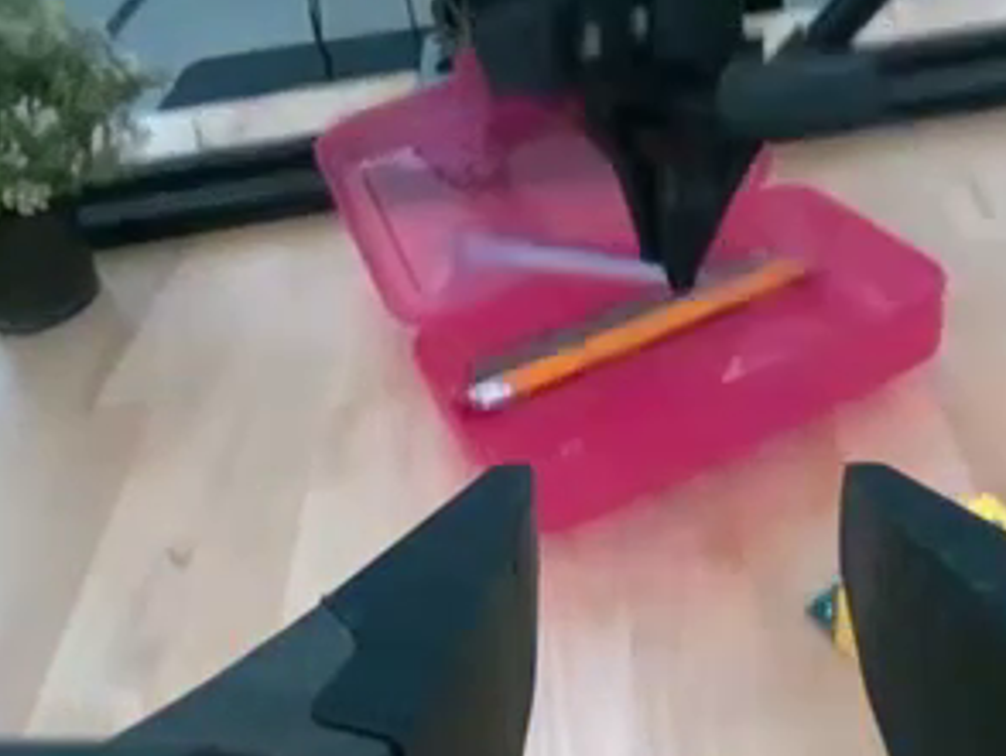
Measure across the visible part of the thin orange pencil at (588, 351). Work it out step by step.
True size ≈ 17.4 cm
Edges: (468, 400), (801, 265)
Size in pixels = √((801 - 468)² + (400 - 265)²) = 359 px
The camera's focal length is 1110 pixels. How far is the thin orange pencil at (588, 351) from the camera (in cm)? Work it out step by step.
Distance from the camera = focal length × true size / size in pixels = 1110 × 17.4 / 359 = 53.8 cm
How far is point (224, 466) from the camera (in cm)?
51.9
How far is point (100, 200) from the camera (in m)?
0.705
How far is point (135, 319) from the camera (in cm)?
62.7
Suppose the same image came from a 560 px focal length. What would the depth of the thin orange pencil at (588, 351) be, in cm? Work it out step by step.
Distance from the camera = focal length × true size / size in pixels = 560 × 17.4 / 359 = 27.1 cm
